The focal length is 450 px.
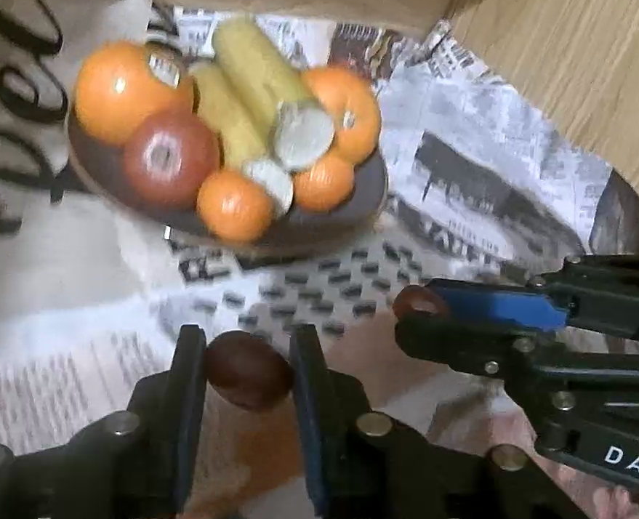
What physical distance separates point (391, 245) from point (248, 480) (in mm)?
156

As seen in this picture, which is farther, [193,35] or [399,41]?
[399,41]

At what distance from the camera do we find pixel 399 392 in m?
0.192

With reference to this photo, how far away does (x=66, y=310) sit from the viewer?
0.165 metres

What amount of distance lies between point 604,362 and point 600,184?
0.333 m

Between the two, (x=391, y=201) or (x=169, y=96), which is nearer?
(x=169, y=96)

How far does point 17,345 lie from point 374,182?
21.3 cm

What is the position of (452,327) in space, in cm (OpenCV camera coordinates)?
(4.6, 2.3, 14.6)

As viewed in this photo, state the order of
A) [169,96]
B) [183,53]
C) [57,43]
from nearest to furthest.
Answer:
1. [169,96]
2. [57,43]
3. [183,53]

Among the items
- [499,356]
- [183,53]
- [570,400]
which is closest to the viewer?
[570,400]

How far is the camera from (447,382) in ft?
0.665

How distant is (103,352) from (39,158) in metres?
0.126

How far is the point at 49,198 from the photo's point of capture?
0.196 m

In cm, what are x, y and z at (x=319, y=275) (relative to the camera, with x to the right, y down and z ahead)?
(0.0, 0.8, 22.6)

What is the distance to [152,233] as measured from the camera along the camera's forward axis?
0.680ft

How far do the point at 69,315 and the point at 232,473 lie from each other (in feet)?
0.304

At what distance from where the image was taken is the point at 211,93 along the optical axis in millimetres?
235

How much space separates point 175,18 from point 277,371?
0.335 meters

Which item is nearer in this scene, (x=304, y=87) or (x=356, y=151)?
(x=304, y=87)

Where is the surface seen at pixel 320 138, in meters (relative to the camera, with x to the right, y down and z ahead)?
(0.001, -0.058, 0.212)

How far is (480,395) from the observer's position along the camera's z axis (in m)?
0.203

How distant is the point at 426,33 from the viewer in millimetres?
490

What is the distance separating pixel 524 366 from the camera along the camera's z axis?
121mm
